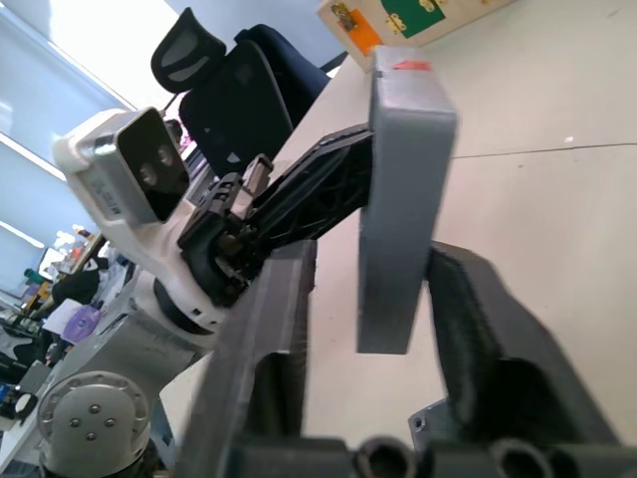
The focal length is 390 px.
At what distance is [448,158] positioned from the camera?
7.8 cm

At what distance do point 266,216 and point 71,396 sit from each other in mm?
137

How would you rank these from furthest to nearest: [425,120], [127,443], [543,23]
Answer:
[543,23], [127,443], [425,120]

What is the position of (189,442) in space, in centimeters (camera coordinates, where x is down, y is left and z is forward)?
(3.0, 1.9, 5.6)

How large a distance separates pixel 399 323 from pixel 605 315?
0.148 m

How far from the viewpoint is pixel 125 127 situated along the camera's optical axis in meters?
0.151

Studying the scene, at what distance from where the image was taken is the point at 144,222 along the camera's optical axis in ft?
0.523

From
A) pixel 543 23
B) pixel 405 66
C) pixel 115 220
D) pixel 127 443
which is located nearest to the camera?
pixel 405 66

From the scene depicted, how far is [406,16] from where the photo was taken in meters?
0.568

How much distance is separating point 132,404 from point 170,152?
134mm

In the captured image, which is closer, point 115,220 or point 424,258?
point 424,258

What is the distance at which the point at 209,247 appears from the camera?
0.163 m

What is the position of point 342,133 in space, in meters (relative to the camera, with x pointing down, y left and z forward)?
(-0.040, -0.009, 0.154)

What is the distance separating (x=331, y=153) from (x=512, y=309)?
3.62 inches

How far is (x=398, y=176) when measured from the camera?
81 millimetres

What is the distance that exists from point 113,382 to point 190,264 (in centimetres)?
8.5

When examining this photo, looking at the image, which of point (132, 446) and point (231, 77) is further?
point (231, 77)

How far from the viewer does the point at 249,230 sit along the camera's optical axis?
0.161 m

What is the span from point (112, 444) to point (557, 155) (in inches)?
13.23

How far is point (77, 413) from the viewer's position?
0.192 m

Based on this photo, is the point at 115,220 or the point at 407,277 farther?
the point at 115,220

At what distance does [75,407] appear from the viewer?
7.52 inches

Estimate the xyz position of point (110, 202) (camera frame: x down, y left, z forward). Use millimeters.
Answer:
(-13, 82, 152)
